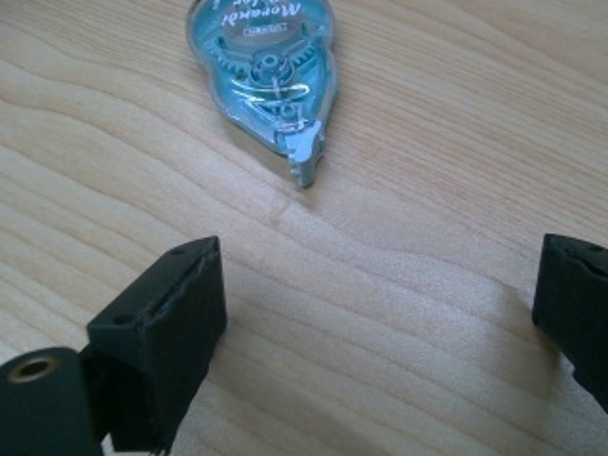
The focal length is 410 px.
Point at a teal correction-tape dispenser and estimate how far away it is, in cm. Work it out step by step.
Location: (261, 40)
Edges: (211, 93), (335, 93)
Span in the image = 335 - 211 = 124 px
Actual span ≈ 4.0 cm
Distance = focal length × actual span / span in the image = 410 × 4.0 / 124 = 13.2 cm
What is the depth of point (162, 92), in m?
0.143
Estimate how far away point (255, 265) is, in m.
0.111
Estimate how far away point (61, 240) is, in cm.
11.4
